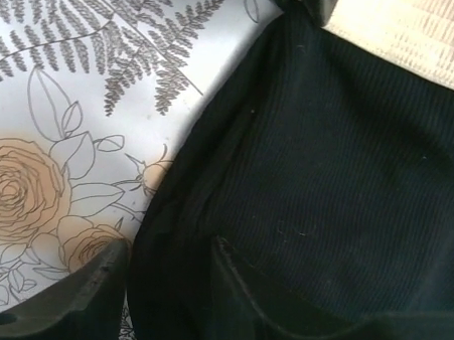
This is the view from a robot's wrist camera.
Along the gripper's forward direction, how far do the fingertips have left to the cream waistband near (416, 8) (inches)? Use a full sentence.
Only counting the approach direction, the cream waistband near (416, 8) is forward of the fingertip plane by 2.0 in.

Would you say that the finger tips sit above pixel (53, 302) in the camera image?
Yes.

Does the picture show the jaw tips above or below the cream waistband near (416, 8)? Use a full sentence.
In the picture, the jaw tips are below the cream waistband near (416, 8).

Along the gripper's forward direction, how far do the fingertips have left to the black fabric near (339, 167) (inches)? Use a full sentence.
Only counting the approach direction, the black fabric near (339, 167) is forward of the fingertip plane by 0.9 in.

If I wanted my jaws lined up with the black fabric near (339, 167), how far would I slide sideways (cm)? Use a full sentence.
Compared with the fingertips, the black fabric near (339, 167) sits off to the side by 6.5 cm right.

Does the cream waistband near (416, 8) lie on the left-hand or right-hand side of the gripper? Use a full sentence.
With the gripper as reference, the cream waistband near (416, 8) sits to the right.

